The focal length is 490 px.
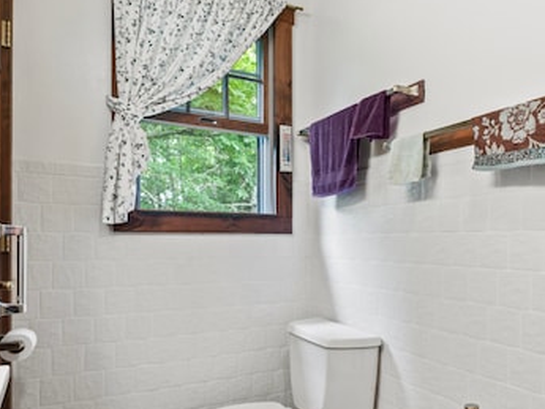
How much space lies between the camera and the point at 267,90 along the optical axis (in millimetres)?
2645

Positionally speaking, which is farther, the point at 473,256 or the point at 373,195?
the point at 373,195

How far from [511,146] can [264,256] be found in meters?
1.44

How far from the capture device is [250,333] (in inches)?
96.5

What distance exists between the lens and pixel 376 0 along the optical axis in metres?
2.14

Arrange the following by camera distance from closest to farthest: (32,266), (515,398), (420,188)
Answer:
(515,398) → (420,188) → (32,266)

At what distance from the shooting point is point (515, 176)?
1416mm

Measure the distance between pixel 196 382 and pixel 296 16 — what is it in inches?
76.4

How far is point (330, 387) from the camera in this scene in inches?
77.4

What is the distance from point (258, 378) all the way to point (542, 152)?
1765 millimetres

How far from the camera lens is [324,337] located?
2019 mm

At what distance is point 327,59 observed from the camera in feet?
8.21

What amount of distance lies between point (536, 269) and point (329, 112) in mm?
1391

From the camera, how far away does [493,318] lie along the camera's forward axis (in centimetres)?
146

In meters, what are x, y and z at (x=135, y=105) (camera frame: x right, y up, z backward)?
(-0.59, 0.43, -2.30)

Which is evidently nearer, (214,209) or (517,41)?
(517,41)

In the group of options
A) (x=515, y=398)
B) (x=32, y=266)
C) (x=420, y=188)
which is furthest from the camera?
(x=32, y=266)

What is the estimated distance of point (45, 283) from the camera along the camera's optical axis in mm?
2150

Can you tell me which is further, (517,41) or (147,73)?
(147,73)

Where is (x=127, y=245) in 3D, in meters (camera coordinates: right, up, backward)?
(-0.63, -0.19, -2.29)

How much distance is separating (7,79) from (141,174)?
0.60m

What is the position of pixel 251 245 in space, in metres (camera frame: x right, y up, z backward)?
(-0.09, -0.21, -2.49)

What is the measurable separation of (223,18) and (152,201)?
945mm
